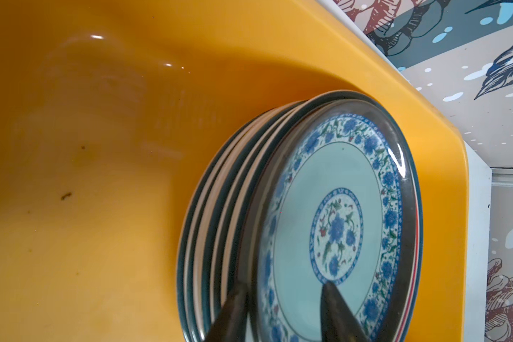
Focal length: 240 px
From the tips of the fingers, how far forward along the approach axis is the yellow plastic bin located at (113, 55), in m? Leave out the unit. 0.060
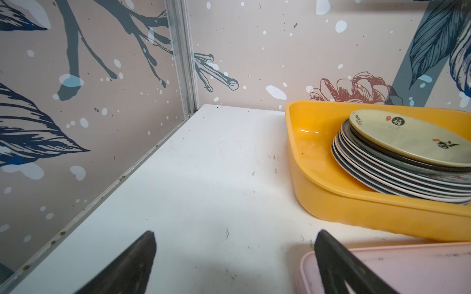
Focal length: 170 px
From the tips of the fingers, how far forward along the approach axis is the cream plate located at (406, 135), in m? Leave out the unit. 0.182
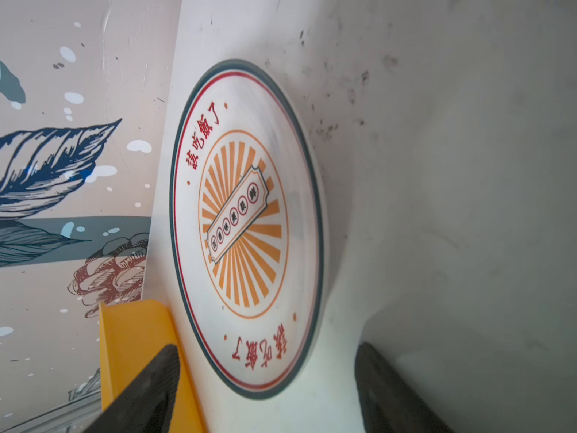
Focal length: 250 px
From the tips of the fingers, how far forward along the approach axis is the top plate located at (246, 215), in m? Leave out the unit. 0.071
